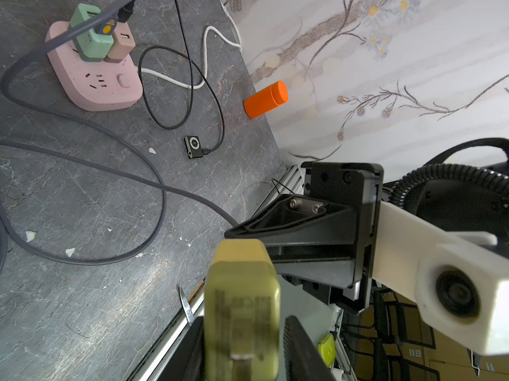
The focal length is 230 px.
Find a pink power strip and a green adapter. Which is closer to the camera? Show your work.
Pink power strip: pixel (101, 85), depth ≈ 30.9 cm
Green adapter: pixel (95, 41), depth ≈ 26.8 cm
Comparison: 26.8 < 30.9
Closer: green adapter
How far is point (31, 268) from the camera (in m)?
0.247
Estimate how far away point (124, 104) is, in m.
0.341
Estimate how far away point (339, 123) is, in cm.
71.9
